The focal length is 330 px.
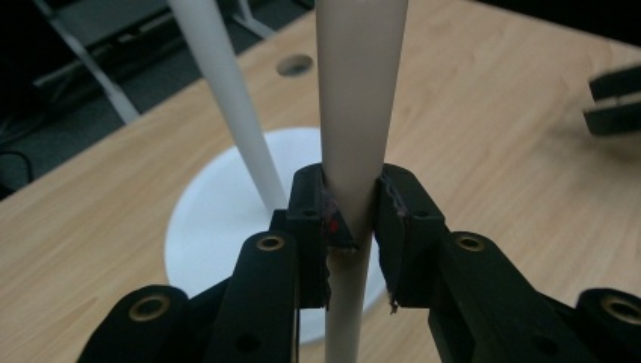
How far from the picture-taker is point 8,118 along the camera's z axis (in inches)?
57.90

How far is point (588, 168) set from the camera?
0.28 m

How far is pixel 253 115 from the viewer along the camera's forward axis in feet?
0.64

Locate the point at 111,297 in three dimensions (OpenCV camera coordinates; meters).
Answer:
(-0.179, 0.098, 0.277)

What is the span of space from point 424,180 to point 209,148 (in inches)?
9.03

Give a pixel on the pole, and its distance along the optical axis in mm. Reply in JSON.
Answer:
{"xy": [226, 91], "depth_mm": 173}

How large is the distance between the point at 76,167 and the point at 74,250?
11.8 centimetres

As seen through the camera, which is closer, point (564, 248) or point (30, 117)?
point (564, 248)

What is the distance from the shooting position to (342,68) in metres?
0.07

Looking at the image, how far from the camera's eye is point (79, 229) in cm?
32.6

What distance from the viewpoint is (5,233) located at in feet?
1.10

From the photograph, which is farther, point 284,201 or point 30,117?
point 30,117

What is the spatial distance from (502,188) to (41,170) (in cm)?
158.9

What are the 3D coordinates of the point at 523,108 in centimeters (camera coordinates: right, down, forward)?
(20.6, -7.5, 33.0)

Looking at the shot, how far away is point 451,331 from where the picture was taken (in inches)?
2.81

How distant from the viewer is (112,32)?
52.86 inches

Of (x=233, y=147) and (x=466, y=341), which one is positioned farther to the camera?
(x=233, y=147)

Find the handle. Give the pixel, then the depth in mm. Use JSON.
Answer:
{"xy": [356, 91], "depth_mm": 78}

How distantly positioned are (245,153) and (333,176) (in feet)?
0.43
